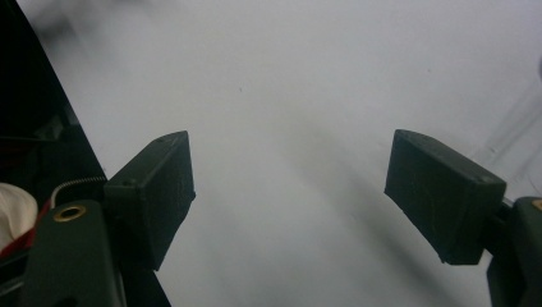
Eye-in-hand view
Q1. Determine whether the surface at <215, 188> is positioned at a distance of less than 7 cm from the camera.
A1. No

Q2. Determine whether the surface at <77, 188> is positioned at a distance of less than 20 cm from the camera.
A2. No

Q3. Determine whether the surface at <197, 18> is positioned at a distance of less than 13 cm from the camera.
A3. No

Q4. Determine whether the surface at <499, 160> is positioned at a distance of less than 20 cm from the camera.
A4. Yes

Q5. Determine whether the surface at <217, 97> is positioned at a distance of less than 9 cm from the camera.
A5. No

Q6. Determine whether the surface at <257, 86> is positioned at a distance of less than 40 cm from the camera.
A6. Yes

